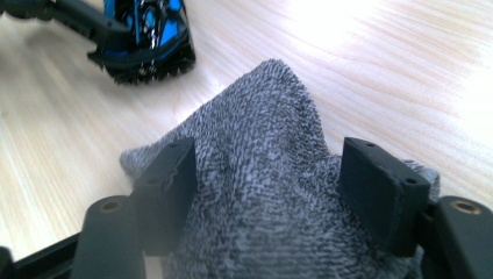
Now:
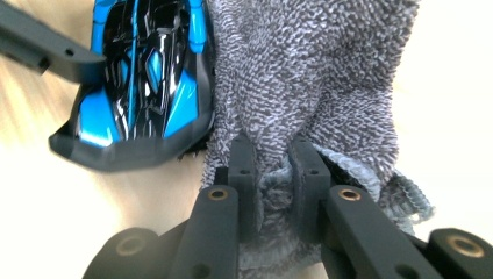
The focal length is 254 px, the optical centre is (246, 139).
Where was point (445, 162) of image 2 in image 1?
[338, 55]
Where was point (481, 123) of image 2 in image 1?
[358, 33]
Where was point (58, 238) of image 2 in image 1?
[89, 133]
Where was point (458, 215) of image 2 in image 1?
[347, 79]
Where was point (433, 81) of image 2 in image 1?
[327, 17]
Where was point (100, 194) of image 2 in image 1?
[116, 106]
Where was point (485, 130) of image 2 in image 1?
[360, 36]
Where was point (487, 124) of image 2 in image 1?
[361, 34]
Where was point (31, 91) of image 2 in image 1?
[60, 60]
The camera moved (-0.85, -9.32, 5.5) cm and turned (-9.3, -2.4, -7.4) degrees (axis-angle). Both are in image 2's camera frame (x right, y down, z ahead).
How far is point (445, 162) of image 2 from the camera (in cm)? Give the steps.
Same point in image 1: (338, 55)
Lens distortion: small
Without the rotation = (338, 55) rotated by (9.3, 2.4, 7.4) degrees = (371, 19)
Disparity in y = 19 − 162 = -143 px
Pixels from centre = 19 − 139 = -120 px
Depth = (focal length × move down − pixels from centre × move ahead) ÷ disparity = (254 × (-9.32) − (-120) × 5.5) ÷ (-143) = (-2367.28 − (-660)) ÷ (-143) = -1707.28 ÷ (-143) = 11.9 cm
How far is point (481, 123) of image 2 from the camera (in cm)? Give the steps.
Same point in image 1: (358, 33)
Lens distortion: small
Without the rotation = (358, 33) rotated by (9.3, 2.4, 7.4) degrees = (398, -4)
Disparity in y = -4 − 123 = -127 px
Pixels from centre = -4 − 139 = -143 px
Depth = (focal length × move down − pixels from centre × move ahead) ÷ disparity = (254 × (-9.32) − (-143) × 5.5) ÷ (-127) = (-2367.28 − (-786.5)) ÷ (-127) = -1580.78 ÷ (-127) = 12.4 cm
